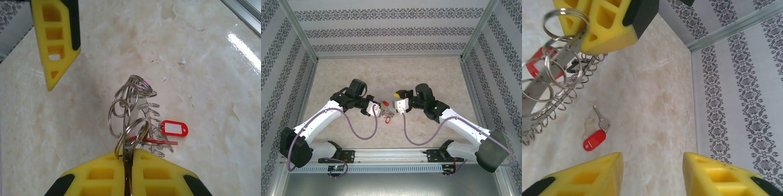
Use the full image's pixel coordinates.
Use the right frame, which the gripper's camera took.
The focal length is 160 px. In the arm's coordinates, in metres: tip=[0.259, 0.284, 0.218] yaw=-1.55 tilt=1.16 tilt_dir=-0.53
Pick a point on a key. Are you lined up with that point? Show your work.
Key: at (598, 132)
Going straight down, the gripper lands at: (532, 169)
Error right in the image: about 0.087 m
Error up in the image: about 0.064 m
Image right, in the arm's axes = (cos(yaw), sin(yaw)) = (cos(-1.55), sin(-1.55)) = (0.021, -1.000)
Image up, in the arm's axes = (-sin(yaw), cos(yaw)) = (1.000, 0.021)
Move = error right * image right + error up * image up = 0.087 * (0.021, -1.000) + 0.064 * (1.000, 0.021) = (0.066, -0.086) m
Goal = tip + move = (0.259, 0.284) + (0.066, -0.086) = (0.325, 0.198) m
Length of the move = sqrt(0.066^2 + (-0.086)^2) = 0.108 m
Lined up (within 0.02 m)? 0.108 >= 0.02, so no
